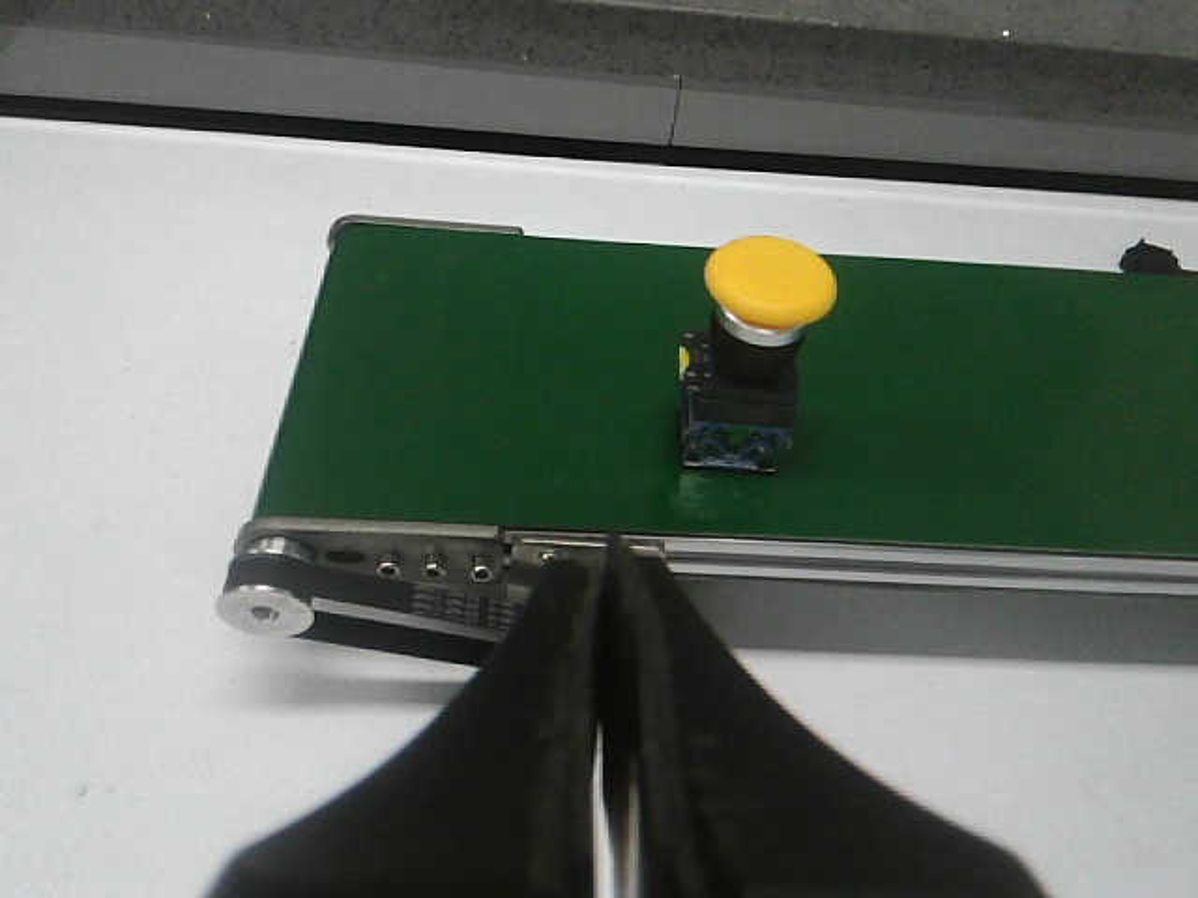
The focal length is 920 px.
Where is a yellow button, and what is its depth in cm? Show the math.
Location: (772, 281)
Endpoints: (706, 282), (835, 282)
Span in pixels = 835 − 706 = 129 px
Actual span ≈ 3.7 cm
Distance from the camera = focal length × actual span ÷ span in pixels = 920 × 3.7 ÷ 129 = 26.4 cm
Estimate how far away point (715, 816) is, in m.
0.064
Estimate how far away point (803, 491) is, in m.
0.309
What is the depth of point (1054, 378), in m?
0.358
